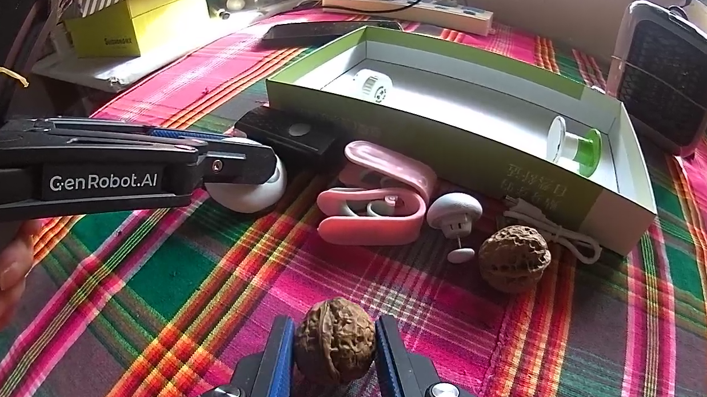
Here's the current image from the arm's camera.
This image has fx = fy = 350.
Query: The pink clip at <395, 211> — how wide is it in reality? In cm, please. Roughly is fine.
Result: 4 cm
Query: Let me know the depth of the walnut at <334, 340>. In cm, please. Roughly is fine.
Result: 11 cm
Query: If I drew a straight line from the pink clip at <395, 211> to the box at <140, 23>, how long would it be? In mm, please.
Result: 464 mm
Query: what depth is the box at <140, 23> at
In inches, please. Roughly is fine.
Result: 15 in
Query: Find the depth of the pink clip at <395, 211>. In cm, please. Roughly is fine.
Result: 16 cm
